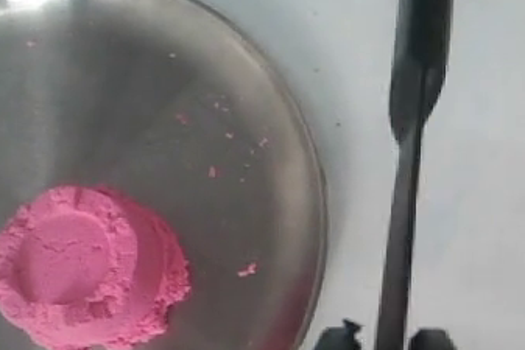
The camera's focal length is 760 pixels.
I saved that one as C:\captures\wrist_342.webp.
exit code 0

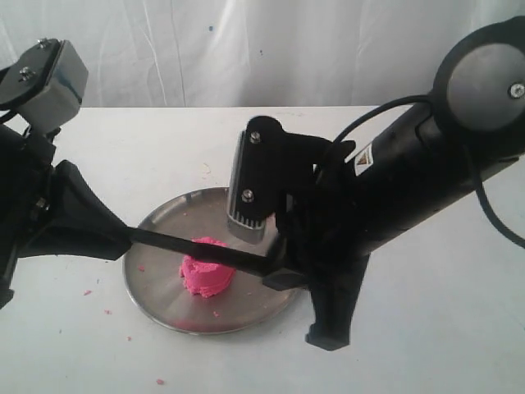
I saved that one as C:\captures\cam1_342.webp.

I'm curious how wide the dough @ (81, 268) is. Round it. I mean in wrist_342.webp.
Approximately 0.08 meters
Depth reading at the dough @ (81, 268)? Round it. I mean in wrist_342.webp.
Approximately 0.32 meters
